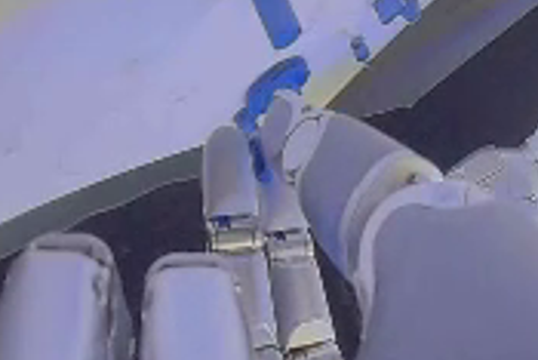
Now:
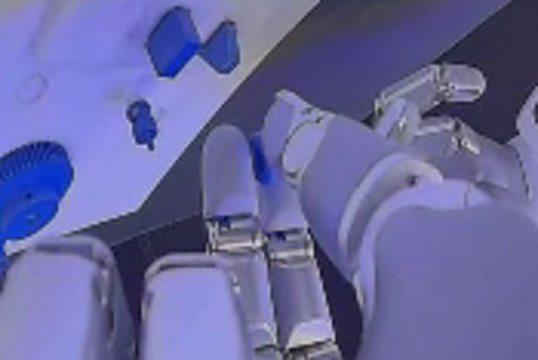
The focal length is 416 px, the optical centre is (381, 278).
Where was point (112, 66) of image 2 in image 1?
[349, 13]
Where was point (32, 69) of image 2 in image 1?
[312, 13]
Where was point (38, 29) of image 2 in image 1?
out of view
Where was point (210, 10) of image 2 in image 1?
out of view
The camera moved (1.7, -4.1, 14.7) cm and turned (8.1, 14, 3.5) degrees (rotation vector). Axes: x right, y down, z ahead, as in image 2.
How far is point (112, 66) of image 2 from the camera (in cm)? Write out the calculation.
Same point in image 1: (349, 13)
Lens distortion: too large to triangulate
Estimated depth ≈ 16.2 cm
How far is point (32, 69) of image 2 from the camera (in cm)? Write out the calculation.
Same point in image 1: (312, 13)
Lens distortion: too large to triangulate
Estimated depth ≈ 12.5 cm
